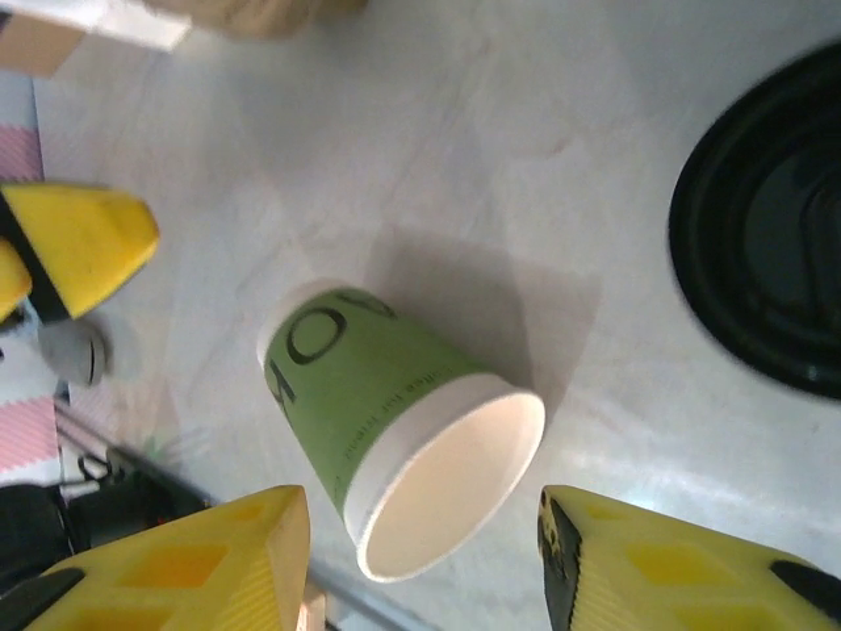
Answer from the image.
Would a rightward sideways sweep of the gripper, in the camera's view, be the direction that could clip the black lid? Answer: yes
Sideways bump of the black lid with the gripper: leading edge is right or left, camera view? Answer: right
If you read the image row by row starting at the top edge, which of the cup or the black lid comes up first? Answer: the black lid
